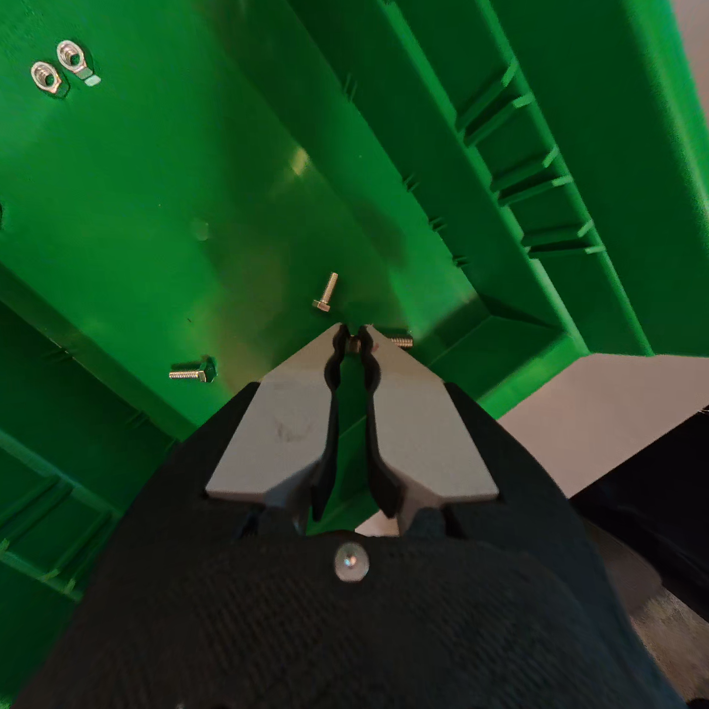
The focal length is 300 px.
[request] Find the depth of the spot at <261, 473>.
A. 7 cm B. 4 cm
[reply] A.
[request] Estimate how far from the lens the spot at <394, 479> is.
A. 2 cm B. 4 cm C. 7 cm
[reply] C.
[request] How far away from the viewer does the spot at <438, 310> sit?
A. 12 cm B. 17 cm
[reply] B.
